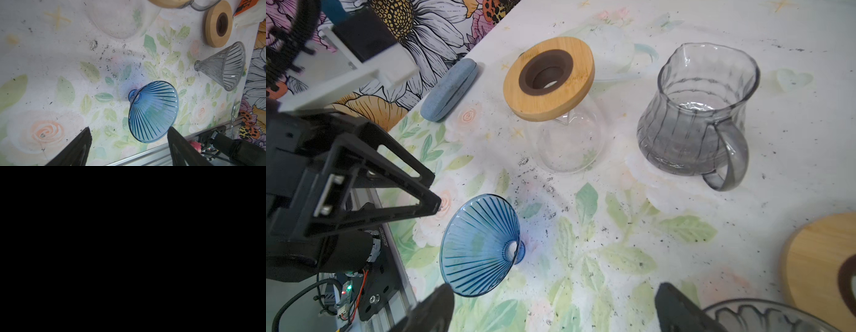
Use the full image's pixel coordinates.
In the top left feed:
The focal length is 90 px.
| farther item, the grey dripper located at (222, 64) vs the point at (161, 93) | the grey dripper located at (222, 64) |
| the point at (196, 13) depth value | 26.2 cm |
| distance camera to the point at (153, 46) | 21.9 cm |
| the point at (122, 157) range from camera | 22.9 cm |
